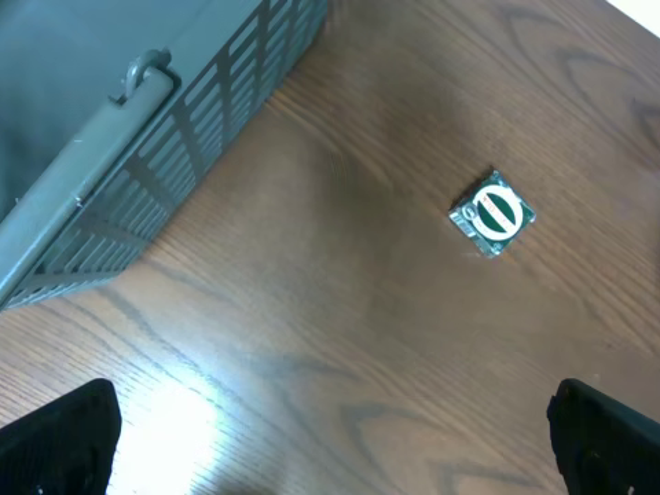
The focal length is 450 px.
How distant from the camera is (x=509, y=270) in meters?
0.476

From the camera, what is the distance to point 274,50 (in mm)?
319

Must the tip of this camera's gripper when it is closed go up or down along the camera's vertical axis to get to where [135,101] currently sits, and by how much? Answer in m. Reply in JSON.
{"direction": "up", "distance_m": 0.090}

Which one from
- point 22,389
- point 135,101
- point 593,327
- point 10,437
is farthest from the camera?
point 593,327

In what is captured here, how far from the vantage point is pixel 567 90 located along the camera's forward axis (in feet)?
1.688

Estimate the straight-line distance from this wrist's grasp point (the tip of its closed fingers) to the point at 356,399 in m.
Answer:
0.362

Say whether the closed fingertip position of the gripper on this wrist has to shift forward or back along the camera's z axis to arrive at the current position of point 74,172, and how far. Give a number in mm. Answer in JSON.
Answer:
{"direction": "forward", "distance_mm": 70}

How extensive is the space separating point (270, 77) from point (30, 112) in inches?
9.34

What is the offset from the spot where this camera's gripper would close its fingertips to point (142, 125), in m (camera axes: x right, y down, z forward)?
(-0.073, -0.082, 0.079)

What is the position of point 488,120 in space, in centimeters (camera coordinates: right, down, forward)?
(17.6, -14.1, 49.5)

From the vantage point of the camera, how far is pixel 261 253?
44.1 centimetres

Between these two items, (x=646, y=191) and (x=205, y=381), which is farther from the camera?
(x=646, y=191)

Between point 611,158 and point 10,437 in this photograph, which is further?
point 611,158

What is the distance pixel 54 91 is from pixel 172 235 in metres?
0.177

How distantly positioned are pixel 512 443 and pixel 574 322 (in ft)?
0.475

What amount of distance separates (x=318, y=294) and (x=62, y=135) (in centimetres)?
28.6

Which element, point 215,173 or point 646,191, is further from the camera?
point 646,191

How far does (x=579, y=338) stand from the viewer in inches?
18.81

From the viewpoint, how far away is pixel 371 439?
0.434 metres

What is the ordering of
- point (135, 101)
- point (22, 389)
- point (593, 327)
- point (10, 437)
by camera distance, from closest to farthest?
point (10, 437) → point (135, 101) → point (22, 389) → point (593, 327)

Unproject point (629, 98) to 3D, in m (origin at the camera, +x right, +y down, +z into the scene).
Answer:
(0.355, -0.177, 0.525)

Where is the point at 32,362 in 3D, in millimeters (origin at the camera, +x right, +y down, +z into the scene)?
(-269, 104, 399)

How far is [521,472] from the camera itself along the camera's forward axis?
1.481 ft

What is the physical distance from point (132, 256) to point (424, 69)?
35.8 centimetres

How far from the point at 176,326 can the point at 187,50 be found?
0.291 m

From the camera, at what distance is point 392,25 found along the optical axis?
0.493 m

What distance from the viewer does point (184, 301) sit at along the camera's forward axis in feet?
1.394
